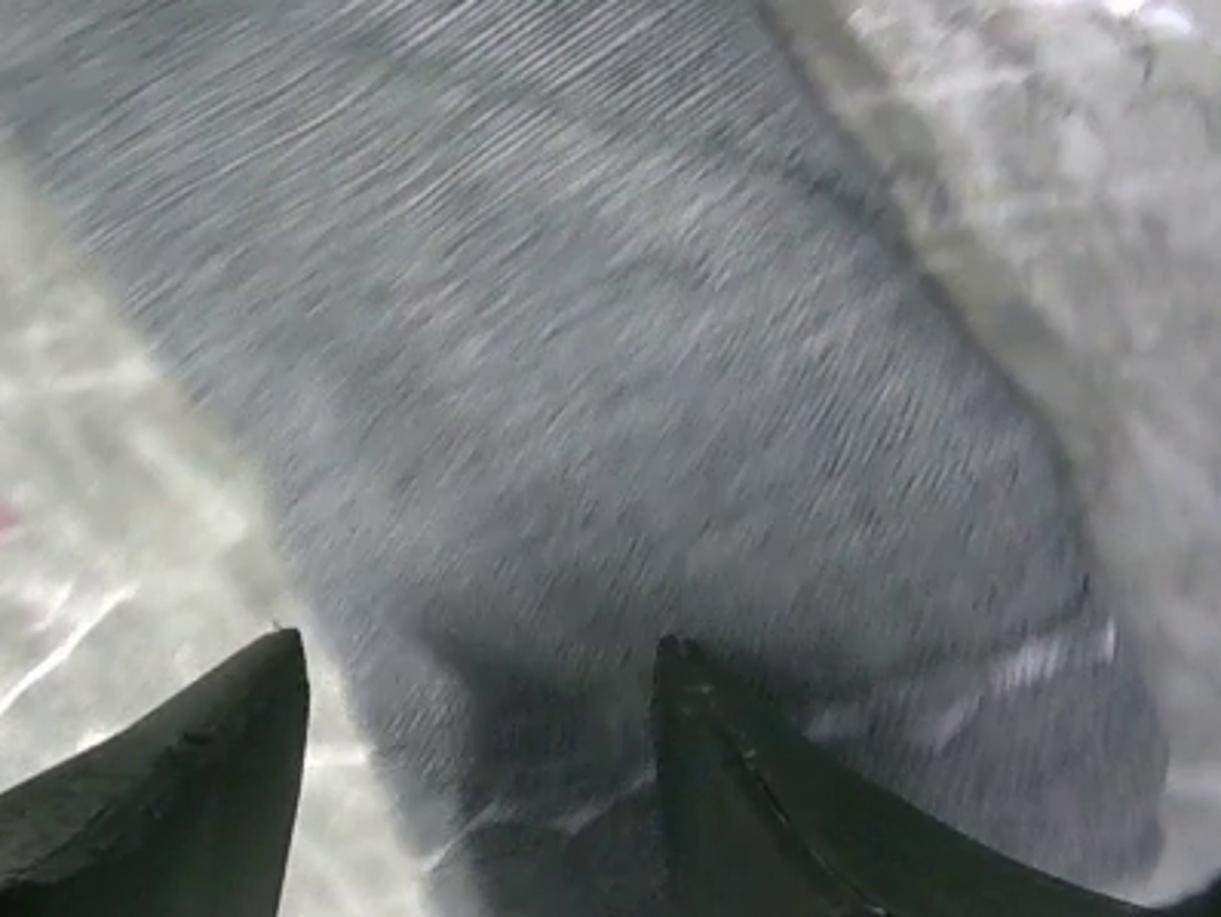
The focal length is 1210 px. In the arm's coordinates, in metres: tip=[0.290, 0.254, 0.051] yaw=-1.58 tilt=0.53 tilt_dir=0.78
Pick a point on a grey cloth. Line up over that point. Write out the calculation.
Grey cloth: at (409, 102)
Going straight down, the gripper lands at: (542, 578)
Gap right in the picture ≈ -0.021 m
Gap up in the picture ≈ 0.061 m
Picture right, in the arm's axes = (cos(yaw), sin(yaw)) = (cos(-1.58), sin(-1.58)) = (-0.009, -1.000)
Picture up, in the arm's axes = (-sin(yaw), cos(yaw)) = (1.000, -0.009)
Move = gap right · picture right + gap up · picture up = -0.021 · (-0.009, -1.000) + 0.061 · (1.000, -0.009) = (0.061, 0.020) m
Goal = tip + move = (0.290, 0.254) + (0.061, 0.020) = (0.351, 0.274) m
Distance to move = √(0.061² + 0.020²) = 0.064 m
Lined up to begin with (within 0.02 m)? 0.064 ≥ 0.02, so no
